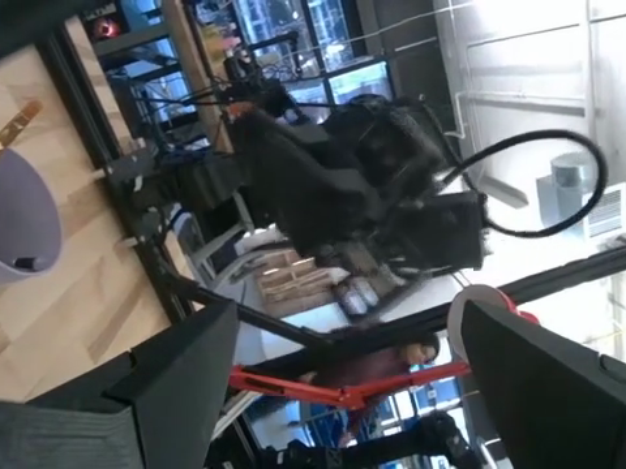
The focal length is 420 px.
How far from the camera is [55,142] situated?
527 mm

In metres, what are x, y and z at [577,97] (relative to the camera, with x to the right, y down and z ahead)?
(1.823, -0.950, 2.873)

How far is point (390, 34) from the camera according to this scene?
168.16 inches

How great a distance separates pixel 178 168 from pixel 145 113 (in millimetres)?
2328

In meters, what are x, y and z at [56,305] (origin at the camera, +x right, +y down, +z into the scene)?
(-0.263, 0.073, 0.435)

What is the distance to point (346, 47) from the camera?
4149mm

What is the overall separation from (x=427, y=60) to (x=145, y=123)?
312.3cm

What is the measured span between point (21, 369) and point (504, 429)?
409 millimetres

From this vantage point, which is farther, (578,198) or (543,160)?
(543,160)

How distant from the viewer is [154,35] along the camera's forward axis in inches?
64.96

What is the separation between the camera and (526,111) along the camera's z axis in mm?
3478

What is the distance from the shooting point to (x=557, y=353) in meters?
0.07

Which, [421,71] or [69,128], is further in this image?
[421,71]

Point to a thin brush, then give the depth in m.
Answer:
(9,127), 0.226 m

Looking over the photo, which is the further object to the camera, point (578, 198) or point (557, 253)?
point (557, 253)

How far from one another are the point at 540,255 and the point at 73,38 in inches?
141.58

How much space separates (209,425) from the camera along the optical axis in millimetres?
86

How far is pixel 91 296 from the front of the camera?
502 millimetres
